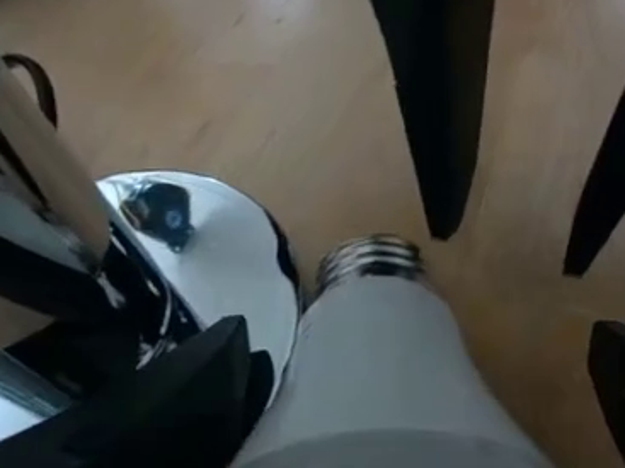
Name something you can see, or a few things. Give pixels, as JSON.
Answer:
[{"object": "round mirror-bright metal socket disc", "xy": [220, 278]}]

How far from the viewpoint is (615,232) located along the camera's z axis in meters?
0.13

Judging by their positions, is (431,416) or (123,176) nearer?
(431,416)

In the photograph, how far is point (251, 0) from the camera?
9.72 inches

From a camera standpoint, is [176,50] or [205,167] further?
[176,50]

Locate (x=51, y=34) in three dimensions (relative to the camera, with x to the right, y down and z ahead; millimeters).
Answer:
(-118, -91, 267)

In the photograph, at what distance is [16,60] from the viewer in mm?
256

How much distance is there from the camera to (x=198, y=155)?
191mm

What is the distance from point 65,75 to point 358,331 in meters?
0.20

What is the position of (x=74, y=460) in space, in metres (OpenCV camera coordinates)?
(-0.024, 0.023, 0.058)

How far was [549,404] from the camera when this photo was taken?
0.370ft

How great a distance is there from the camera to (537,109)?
6.54 inches

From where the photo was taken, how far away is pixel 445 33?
0.320ft

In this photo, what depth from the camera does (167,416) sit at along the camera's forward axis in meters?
0.07

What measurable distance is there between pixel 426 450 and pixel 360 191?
0.11m

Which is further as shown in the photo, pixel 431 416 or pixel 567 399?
pixel 567 399

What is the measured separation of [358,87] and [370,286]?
0.352 feet

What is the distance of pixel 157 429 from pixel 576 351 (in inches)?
3.63
